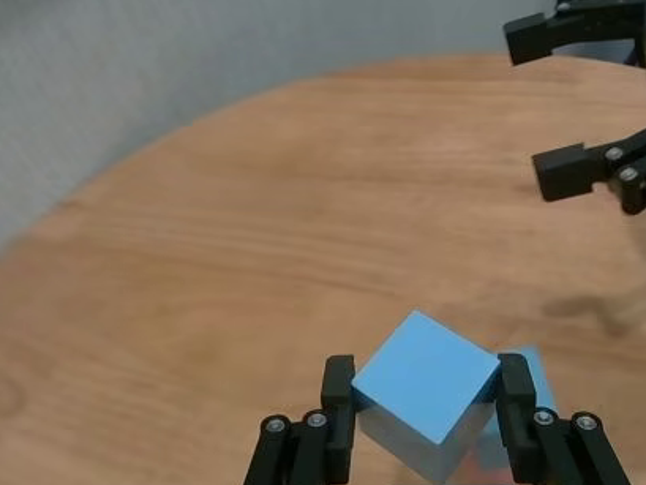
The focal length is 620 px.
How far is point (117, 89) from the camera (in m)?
0.46
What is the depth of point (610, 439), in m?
0.26
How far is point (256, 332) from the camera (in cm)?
33.0
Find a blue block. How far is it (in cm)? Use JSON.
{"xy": [424, 387], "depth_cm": 15.8}
